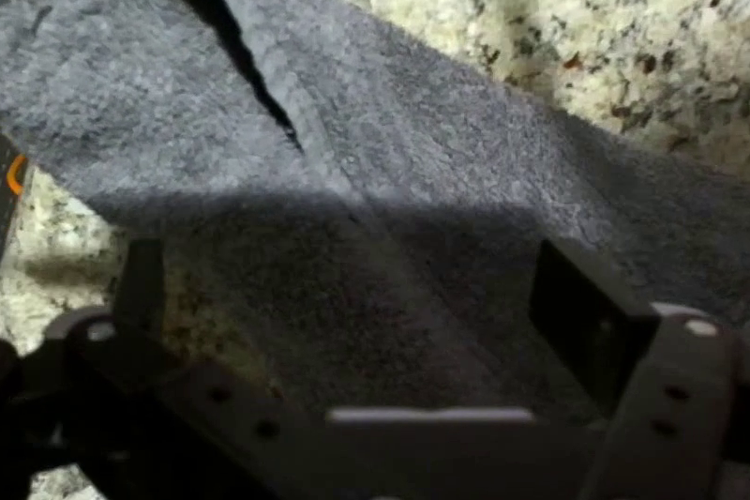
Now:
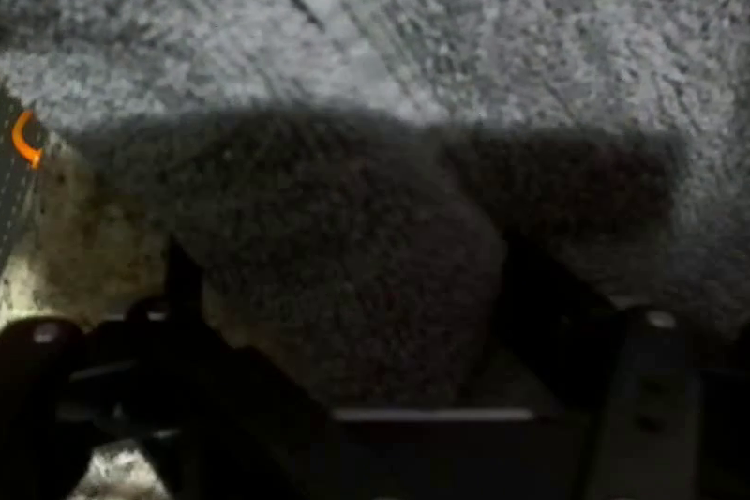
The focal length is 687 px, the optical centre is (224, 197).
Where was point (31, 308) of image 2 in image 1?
[16, 293]
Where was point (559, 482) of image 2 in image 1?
on the gripper
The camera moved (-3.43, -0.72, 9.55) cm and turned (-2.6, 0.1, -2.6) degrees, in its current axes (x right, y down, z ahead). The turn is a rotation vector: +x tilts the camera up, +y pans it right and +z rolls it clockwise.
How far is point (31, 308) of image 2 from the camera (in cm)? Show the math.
Same point in image 1: (16, 293)
Lens distortion: small
Corrected for the turn = (16, 293) rotated by (2.6, -0.1, 2.6) degrees = (12, 252)
Disparity in y = 252 − 308 = -56 px
Pixels from centre = 252 − 197 = 55 px
Depth = (focal length × move down − pixels from centre × move ahead) ÷ disparity = (687 × (-0.72) − 55 × 9.55) ÷ (-56) = (-494.64 − 525.25) ÷ (-56) = -1019.89 ÷ (-56) = 18.2 cm
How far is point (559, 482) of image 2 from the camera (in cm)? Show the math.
Same point in image 1: it moves with the camera, so can't triangulate
Estimated depth ≈ 8.4 cm
